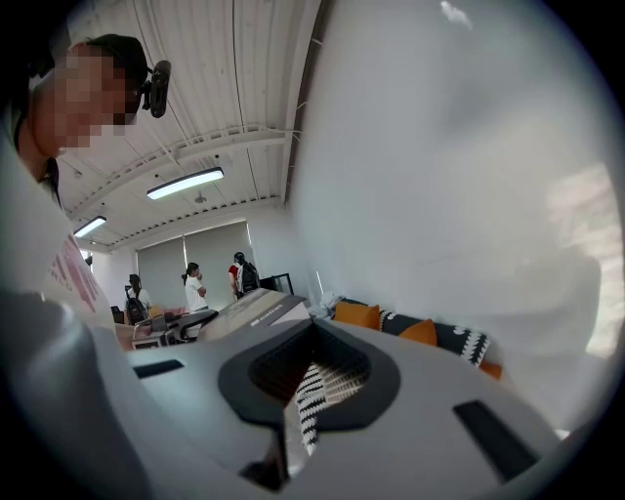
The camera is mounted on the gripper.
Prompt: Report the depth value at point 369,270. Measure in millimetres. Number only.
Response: 974

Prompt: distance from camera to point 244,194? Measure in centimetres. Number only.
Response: 289.0

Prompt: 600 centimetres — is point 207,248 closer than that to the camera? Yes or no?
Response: yes

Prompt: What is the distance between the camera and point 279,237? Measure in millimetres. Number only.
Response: 3250

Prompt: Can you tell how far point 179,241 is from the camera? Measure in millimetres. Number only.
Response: 2915

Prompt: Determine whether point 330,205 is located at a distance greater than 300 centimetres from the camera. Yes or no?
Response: no

